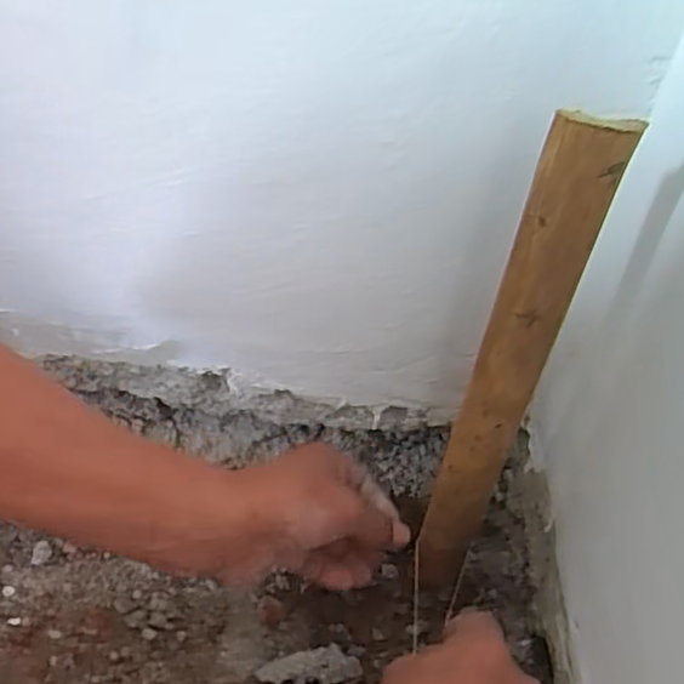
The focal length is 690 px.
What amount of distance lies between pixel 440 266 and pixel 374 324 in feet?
0.198

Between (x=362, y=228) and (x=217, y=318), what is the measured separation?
0.370 feet

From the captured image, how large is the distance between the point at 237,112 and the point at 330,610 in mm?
338

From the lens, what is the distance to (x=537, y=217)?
300mm

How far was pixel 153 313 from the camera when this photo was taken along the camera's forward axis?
0.443 metres

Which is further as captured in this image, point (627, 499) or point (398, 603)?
point (398, 603)

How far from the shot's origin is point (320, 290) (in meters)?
0.429

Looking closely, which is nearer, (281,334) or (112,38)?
(112,38)

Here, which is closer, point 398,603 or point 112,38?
point 112,38

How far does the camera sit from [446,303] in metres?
0.433

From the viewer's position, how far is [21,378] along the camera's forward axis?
1.010 ft

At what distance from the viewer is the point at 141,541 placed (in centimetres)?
34.4

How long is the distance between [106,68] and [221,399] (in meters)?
0.232

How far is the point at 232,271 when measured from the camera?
420 millimetres

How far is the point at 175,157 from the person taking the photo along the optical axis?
0.371 meters

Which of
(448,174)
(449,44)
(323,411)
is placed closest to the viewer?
(449,44)

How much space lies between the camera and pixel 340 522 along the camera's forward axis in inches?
16.14

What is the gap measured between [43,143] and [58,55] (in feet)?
0.167

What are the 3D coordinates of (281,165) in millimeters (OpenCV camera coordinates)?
(-32, -95, 374)

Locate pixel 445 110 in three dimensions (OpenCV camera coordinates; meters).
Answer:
(0.053, -0.118, 0.353)

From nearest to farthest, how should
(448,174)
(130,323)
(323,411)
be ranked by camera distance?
(448,174), (130,323), (323,411)

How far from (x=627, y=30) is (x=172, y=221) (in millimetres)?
253

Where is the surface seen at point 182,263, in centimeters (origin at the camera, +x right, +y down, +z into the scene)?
(-9.6, -4.7, 41.7)
